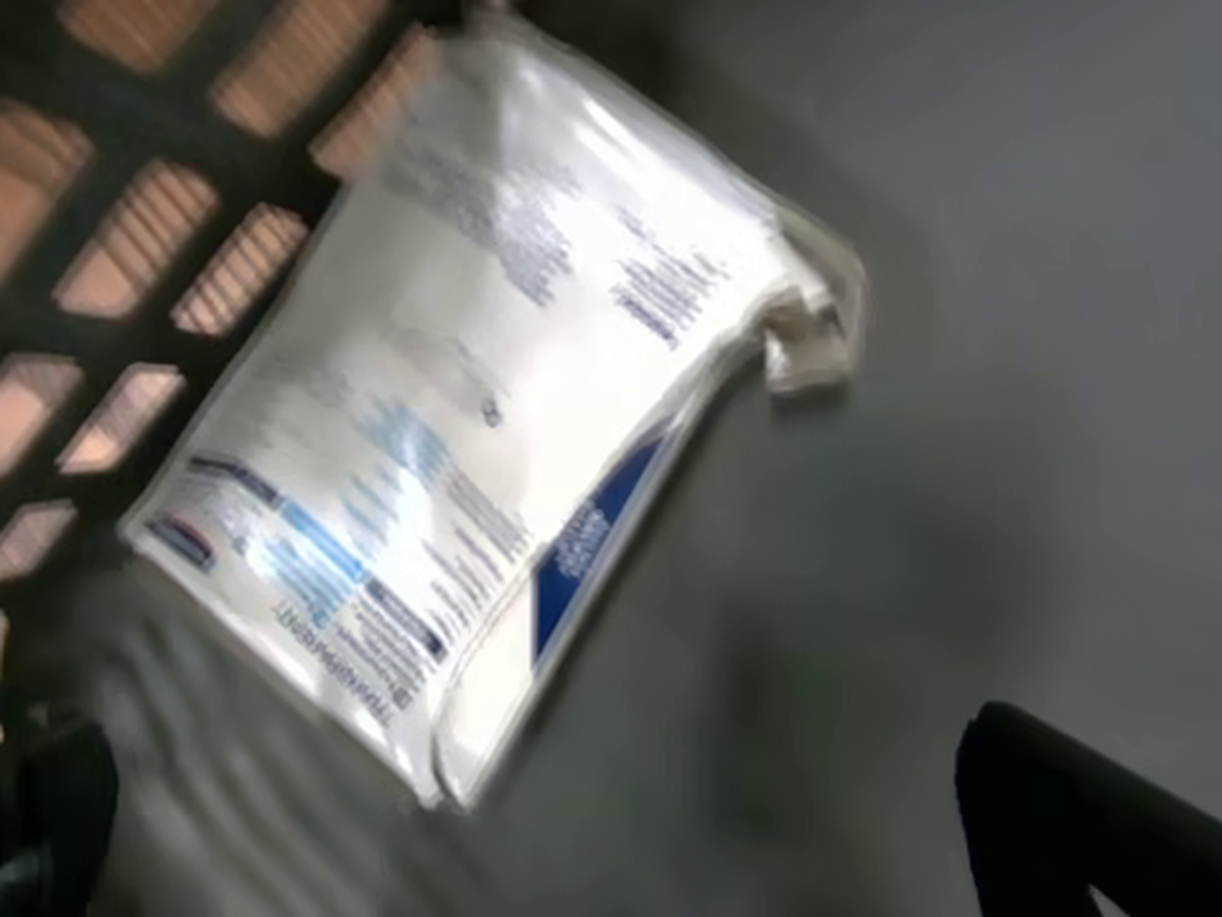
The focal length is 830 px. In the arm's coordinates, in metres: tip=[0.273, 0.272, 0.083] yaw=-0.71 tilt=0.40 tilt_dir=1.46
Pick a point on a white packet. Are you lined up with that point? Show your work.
White packet: pixel (553, 266)
Going straight down, the gripper lands at: (617, 596)
Gap right in the image ≈ -0.009 m
Gap up in the image ≈ 0.060 m
Image right, in the arm's axes = (cos(yaw), sin(yaw)) = (cos(-0.71), sin(-0.71)) = (0.758, -0.652)
Image up, in the arm's axes = (-sin(yaw), cos(yaw)) = (0.652, 0.758)
Move = gap right × image right + gap up × image up = -0.009 × (0.758, -0.652) + 0.060 × (0.652, 0.758) = (0.032, 0.051) m
Target = tip + move = (0.273, 0.272) + (0.032, 0.051) = (0.305, 0.323) m
Length of the move = √(0.032² + 0.051²) = 0.060 m
Lined up (within 0.02 m)? 0.060 ≥ 0.02, so no
